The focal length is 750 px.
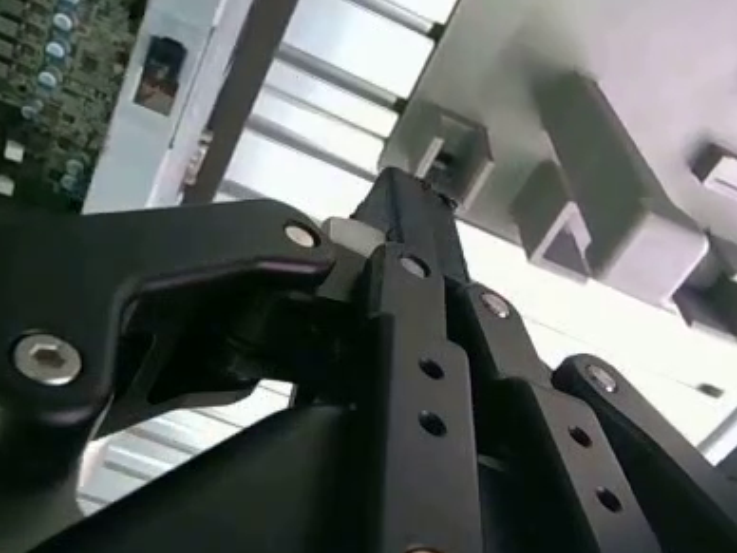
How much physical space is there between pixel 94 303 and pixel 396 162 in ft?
0.993

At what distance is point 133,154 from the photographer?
0.198 metres

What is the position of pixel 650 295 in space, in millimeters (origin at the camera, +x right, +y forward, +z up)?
(93, 249, -6)

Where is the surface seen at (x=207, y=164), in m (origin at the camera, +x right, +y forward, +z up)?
(-0.078, 0.362, 0.055)

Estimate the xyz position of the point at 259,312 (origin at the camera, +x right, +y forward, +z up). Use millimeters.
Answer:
(-16, 108, -5)

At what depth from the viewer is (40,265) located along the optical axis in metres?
0.082

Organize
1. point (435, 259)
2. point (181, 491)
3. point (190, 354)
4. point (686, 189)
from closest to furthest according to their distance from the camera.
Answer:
point (181, 491)
point (190, 354)
point (435, 259)
point (686, 189)

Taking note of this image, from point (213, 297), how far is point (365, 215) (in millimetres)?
61

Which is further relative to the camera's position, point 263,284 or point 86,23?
point 86,23

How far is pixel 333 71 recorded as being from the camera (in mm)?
355

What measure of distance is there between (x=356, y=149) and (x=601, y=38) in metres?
0.126

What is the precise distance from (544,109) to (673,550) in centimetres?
28.4

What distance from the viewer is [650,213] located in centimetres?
23.4

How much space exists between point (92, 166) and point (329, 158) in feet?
0.385

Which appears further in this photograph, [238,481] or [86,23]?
[86,23]

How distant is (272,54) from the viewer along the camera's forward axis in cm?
33.4

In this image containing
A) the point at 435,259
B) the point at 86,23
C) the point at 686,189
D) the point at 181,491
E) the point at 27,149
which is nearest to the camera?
the point at 181,491

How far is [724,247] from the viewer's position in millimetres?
381

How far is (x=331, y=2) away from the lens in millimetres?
337

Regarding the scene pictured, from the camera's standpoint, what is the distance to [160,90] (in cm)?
18.8

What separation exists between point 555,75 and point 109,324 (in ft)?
1.009

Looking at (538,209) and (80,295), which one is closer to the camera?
(80,295)

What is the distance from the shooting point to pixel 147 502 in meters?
0.068
